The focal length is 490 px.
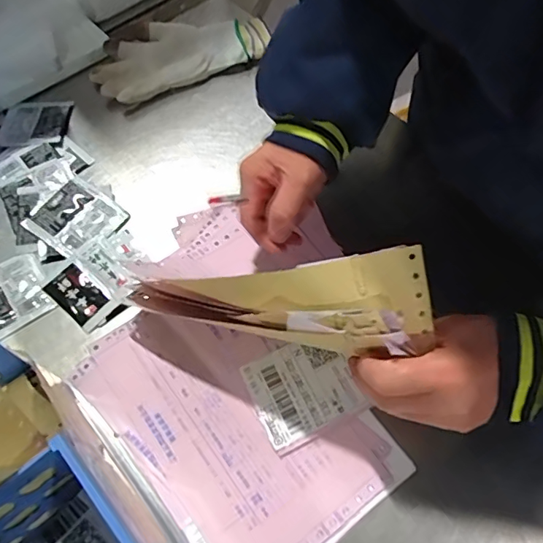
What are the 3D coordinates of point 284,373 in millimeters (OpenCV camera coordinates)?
(11, 87, 415)

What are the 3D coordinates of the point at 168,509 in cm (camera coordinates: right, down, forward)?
(-7.8, 18.1, 37.0)

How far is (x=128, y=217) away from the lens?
1.625ft

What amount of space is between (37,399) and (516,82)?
34.0 centimetres

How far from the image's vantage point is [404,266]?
30.7cm

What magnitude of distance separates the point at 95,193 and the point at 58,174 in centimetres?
4.9

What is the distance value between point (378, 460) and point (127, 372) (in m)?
0.22

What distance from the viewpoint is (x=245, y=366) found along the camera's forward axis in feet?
1.38

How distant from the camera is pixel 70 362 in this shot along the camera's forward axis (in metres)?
0.42

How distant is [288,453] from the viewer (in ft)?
1.27

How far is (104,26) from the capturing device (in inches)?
24.80

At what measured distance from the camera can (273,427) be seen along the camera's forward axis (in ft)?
1.30

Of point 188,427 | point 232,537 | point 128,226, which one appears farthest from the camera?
point 128,226

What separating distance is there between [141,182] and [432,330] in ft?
1.12

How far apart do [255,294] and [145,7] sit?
1.670 ft

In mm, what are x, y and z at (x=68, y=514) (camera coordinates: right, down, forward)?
(-149, 179, 357)

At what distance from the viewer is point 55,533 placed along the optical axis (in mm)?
356

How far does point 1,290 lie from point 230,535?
11.74 inches

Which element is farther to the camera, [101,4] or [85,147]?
[101,4]

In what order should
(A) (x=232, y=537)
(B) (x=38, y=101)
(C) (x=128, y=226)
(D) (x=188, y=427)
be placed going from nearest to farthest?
(A) (x=232, y=537) → (D) (x=188, y=427) → (C) (x=128, y=226) → (B) (x=38, y=101)

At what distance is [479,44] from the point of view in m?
0.21

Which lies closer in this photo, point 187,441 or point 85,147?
point 187,441

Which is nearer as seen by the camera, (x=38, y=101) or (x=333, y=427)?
(x=333, y=427)
